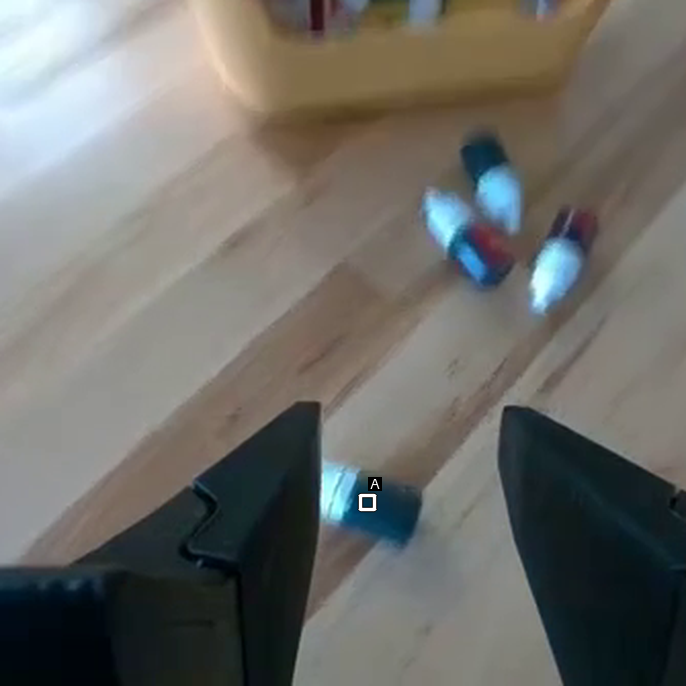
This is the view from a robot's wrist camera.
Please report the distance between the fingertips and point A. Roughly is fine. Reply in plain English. That's about 5 inches.
